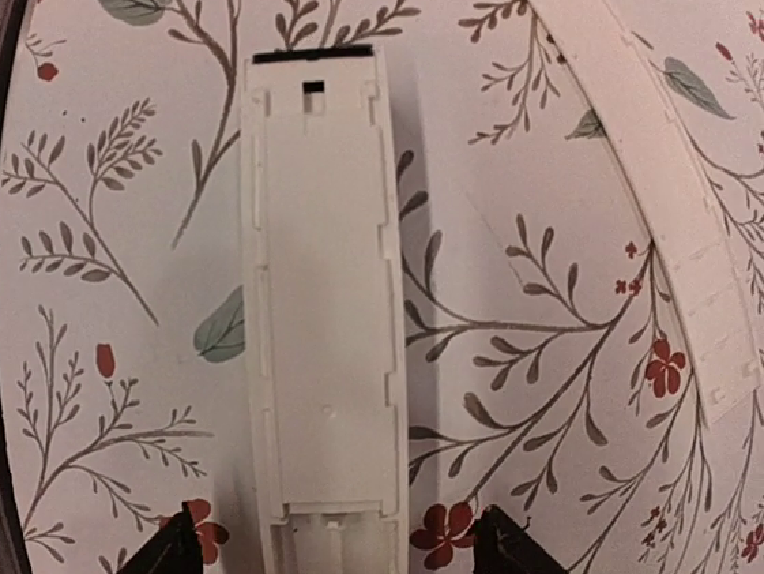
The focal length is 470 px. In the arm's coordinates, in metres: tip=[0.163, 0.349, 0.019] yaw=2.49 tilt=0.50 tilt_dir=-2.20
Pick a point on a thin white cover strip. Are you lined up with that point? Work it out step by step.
Thin white cover strip: pixel (642, 122)
Spot straight below the gripper: (336, 533)
Offset right in the picture ≈ 0.087 m
Offset up in the picture ≈ 0.098 m
Picture right, in the arm's axes = (cos(yaw), sin(yaw)) = (cos(2.49), sin(2.49)) = (-0.795, 0.606)
Picture up, in the arm's axes = (-sin(yaw), cos(yaw)) = (-0.606, -0.795)
Move = offset right · picture right + offset up · picture up = 0.087 · (-0.795, 0.606) + 0.098 · (-0.606, -0.795) = (-0.129, -0.025) m
Target = tip + move = (0.163, 0.349) + (-0.129, -0.025) = (0.034, 0.324) m
Length of the move = √((-0.129)² + (-0.025)²) = 0.131 m
Lined up (within 0.02 m)? 0.131 ≥ 0.02, so no
